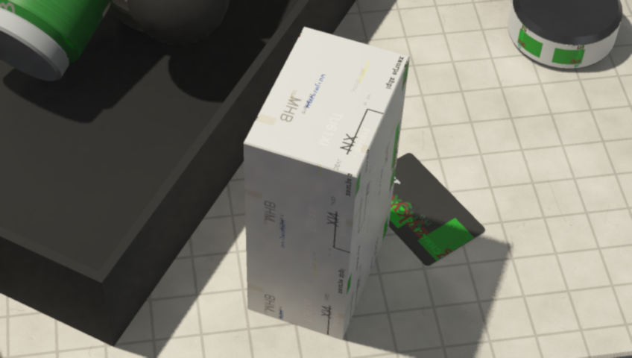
Between the card at (428, 213) and the box at (322, 179), the one closer to the camera is the box.
Measured from the camera, the point at (121, 306) is 0.81 m away.
Along the camera's viewing axis, the point at (182, 132) is 0.93 m out.
The distance from the camera to the point at (0, 50) is 0.92 m.
The point at (271, 333) lies at roughly 0.83 m from the camera.
